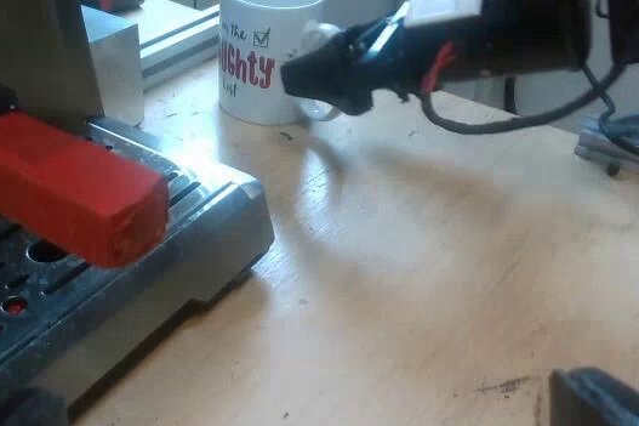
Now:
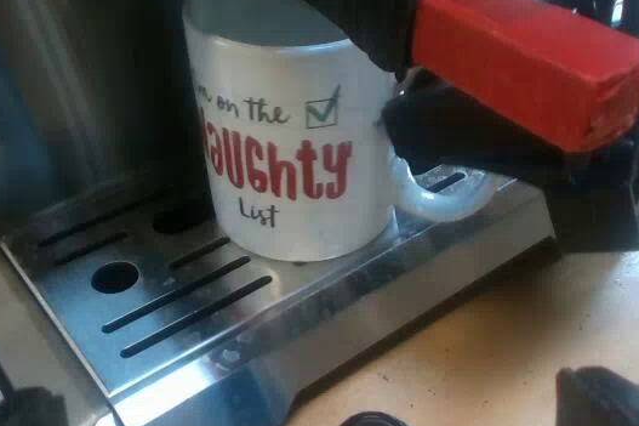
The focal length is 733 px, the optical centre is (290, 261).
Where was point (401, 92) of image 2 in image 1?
hidden
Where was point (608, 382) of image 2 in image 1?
on the gripper
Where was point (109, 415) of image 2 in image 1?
out of view
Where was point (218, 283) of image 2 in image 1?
out of view
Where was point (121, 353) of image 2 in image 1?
out of view
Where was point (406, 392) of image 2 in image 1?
out of view
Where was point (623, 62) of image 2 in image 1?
[135, 193]
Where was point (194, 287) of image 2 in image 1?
out of view
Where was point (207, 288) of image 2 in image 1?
out of view
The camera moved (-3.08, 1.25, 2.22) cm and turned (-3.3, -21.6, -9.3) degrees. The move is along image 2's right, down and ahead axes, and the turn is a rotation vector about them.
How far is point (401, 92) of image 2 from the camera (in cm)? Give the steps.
Match in image 1: hidden, so can't triangulate
Estimated depth ≈ 25.7 cm
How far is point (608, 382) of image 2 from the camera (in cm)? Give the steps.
Match in image 1: it moves with the camera, so can't triangulate
Estimated depth ≈ 10.6 cm
